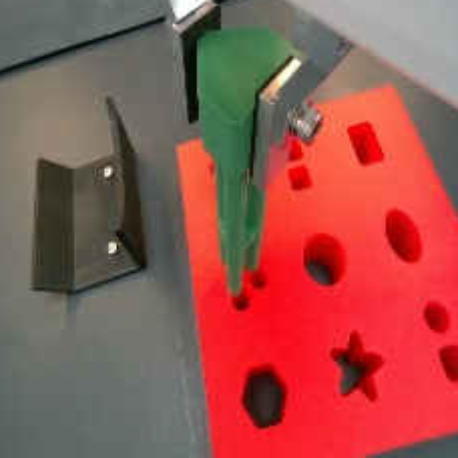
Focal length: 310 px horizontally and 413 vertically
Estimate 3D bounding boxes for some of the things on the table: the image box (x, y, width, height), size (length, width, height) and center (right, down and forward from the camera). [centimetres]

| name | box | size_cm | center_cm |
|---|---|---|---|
| black metal bracket | [32, 98, 115, 195] | [11.5, 10.6, 6.7] | [-14.9, -2.6, 31.9] |

